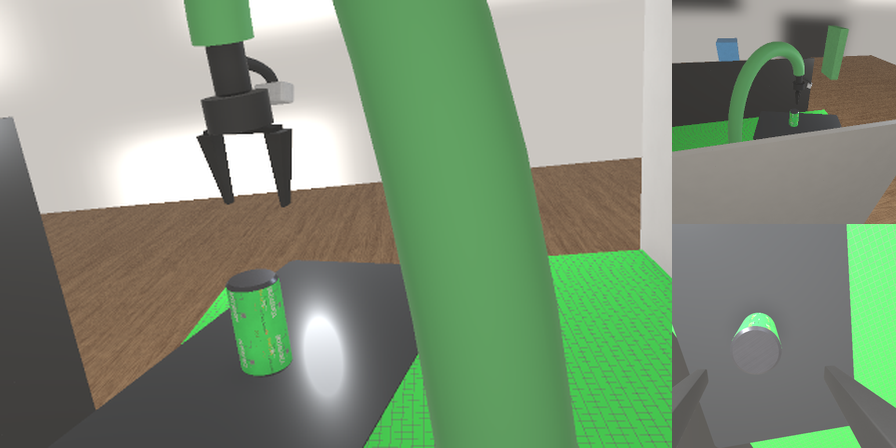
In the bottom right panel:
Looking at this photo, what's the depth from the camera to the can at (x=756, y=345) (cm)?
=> 20.7 cm
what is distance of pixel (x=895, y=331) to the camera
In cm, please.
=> 36.3 cm
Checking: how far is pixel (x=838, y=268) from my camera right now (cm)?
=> 31.3 cm
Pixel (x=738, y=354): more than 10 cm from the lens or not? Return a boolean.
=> true
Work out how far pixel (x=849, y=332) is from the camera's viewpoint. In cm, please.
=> 35.0 cm
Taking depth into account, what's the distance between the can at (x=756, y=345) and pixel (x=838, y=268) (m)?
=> 0.214 m
